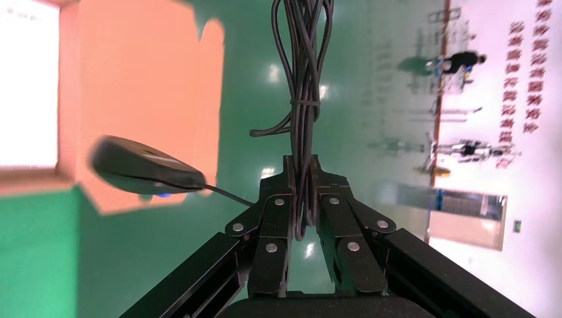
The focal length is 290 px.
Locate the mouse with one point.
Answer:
(146, 173)

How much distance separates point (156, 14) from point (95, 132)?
213mm

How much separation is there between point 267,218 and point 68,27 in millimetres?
426

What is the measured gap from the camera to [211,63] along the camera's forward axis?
0.562m

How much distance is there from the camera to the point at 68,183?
39.3 cm

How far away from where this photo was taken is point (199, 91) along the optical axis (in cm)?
54.2

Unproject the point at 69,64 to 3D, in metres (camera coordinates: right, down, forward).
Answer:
(-0.278, -0.127, 0.372)

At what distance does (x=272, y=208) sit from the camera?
0.113 meters

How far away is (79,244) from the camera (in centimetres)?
41.3

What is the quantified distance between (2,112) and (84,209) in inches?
6.14

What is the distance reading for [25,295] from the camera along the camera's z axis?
36.7 centimetres

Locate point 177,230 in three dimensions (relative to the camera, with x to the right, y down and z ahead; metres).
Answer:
(-0.199, 0.130, 0.545)

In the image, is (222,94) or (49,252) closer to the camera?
(49,252)

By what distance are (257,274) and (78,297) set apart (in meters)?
0.475

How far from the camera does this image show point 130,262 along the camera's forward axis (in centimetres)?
47.6

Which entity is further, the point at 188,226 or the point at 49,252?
the point at 188,226

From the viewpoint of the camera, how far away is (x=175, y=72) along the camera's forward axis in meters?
0.498

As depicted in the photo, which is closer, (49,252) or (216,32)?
(49,252)
